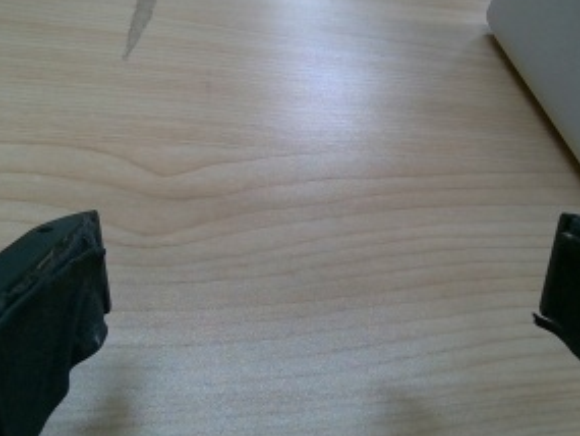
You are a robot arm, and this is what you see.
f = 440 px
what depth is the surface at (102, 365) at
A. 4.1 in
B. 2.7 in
A. 4.1 in
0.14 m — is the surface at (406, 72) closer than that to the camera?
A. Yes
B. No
B. No
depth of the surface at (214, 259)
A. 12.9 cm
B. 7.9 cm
A. 12.9 cm
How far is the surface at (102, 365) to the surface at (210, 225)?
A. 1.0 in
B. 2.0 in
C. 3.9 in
B. 2.0 in
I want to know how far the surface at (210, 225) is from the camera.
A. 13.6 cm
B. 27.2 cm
A. 13.6 cm
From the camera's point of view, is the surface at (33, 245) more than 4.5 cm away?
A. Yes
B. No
A. Yes
